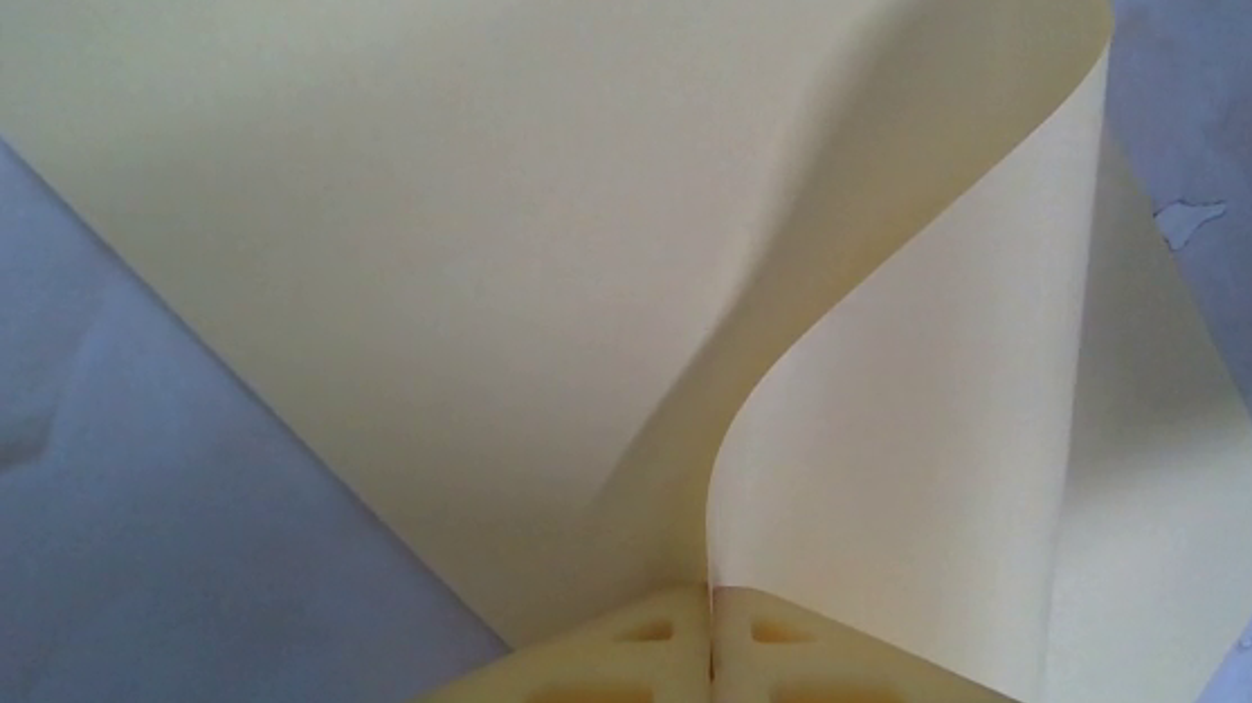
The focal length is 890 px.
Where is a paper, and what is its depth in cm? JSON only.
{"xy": [502, 99], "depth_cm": 8.2}
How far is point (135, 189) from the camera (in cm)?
7.0
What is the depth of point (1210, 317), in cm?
13.1
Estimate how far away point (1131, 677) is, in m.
0.128
